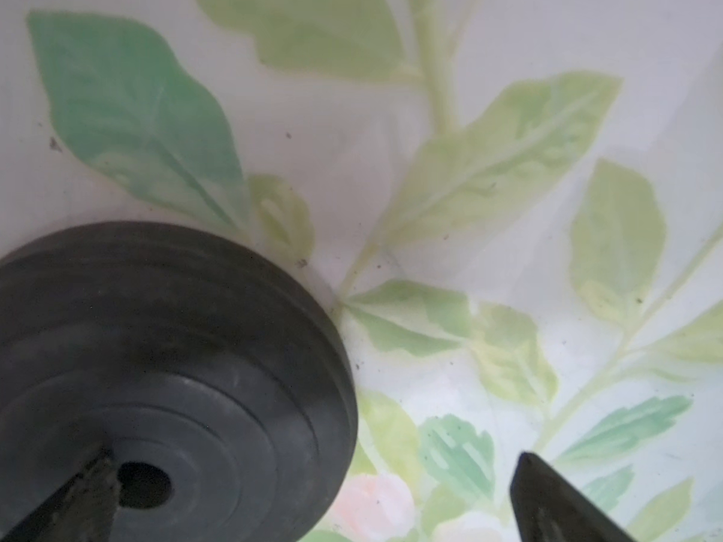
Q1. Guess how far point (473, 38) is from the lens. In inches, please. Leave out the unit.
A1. 3.4

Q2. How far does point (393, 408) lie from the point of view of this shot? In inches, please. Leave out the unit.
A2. 5.1

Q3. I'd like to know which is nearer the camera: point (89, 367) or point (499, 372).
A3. point (89, 367)

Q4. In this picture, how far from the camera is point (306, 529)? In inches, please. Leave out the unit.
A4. 4.9

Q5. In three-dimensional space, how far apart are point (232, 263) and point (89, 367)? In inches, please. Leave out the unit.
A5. 1.6

